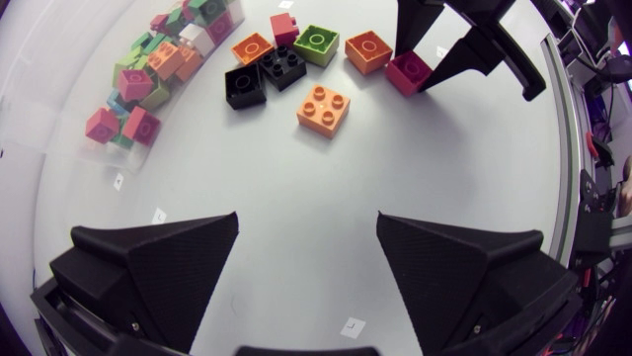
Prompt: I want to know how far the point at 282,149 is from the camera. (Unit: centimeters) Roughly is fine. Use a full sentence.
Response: The depth of the point at 282,149 is 18 cm.

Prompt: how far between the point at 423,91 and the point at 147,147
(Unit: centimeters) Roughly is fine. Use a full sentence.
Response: Taking depth into account, the point at 423,91 and the point at 147,147 are 28 cm apart.

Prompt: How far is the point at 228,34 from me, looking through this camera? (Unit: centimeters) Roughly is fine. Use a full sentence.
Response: In this image, the depth of the point at 228,34 is roughly 22 cm.

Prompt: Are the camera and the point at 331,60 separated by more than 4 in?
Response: yes

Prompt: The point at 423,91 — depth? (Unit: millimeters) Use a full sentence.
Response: The camera is separated from the point at 423,91 by 177 mm.

